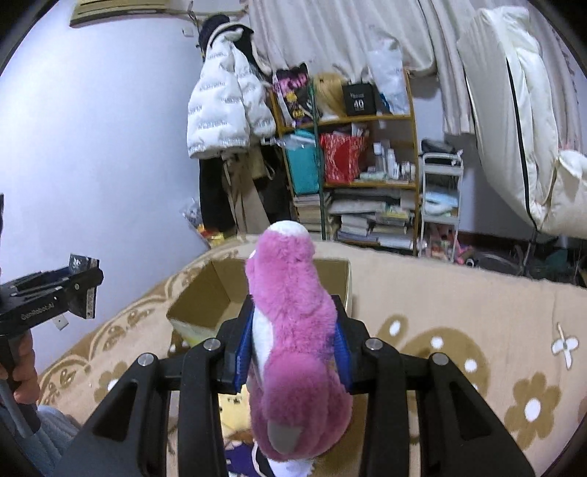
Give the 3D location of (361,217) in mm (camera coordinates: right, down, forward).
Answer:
(363, -135, 1149)

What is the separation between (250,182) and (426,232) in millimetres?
1010

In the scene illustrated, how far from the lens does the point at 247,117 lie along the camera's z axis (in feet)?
3.062

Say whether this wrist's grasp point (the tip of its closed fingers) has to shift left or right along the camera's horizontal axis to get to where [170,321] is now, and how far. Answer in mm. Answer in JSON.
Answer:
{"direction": "left", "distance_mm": 172}

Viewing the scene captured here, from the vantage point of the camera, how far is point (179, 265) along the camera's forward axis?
1.340 m

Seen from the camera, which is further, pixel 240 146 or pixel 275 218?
pixel 275 218

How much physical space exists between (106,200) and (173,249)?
0.538 meters

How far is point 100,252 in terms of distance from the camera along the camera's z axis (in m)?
0.908

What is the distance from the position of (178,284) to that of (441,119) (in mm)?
1373

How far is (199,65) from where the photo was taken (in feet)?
3.728

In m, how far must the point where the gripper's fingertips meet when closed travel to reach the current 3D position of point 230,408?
0.180

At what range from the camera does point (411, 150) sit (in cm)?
100.8

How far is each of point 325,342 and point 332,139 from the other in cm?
107.1

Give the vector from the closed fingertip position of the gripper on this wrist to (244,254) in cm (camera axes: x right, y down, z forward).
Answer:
(-13.6, -0.6, 50.6)

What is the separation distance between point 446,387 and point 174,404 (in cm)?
36.2

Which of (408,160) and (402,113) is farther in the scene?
(408,160)

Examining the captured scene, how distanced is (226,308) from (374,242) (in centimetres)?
93.0

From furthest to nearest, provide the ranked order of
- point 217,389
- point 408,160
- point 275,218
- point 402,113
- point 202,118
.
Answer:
point 275,218 → point 408,160 → point 202,118 → point 402,113 → point 217,389

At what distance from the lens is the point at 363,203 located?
1127 mm

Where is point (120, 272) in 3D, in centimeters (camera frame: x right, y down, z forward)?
(-98.7, 16.8, 101.6)

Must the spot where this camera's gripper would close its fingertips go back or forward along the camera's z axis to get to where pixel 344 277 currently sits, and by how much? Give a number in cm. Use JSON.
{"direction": "forward", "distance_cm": 19.5}

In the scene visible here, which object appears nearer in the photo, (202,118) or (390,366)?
(390,366)

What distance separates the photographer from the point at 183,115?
116.9 centimetres

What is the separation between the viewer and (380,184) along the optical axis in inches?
38.97

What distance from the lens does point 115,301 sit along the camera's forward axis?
0.994 meters

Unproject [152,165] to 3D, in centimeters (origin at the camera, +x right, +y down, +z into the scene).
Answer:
(-82.3, -45.8, 109.3)

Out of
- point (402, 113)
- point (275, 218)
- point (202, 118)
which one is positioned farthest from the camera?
point (275, 218)
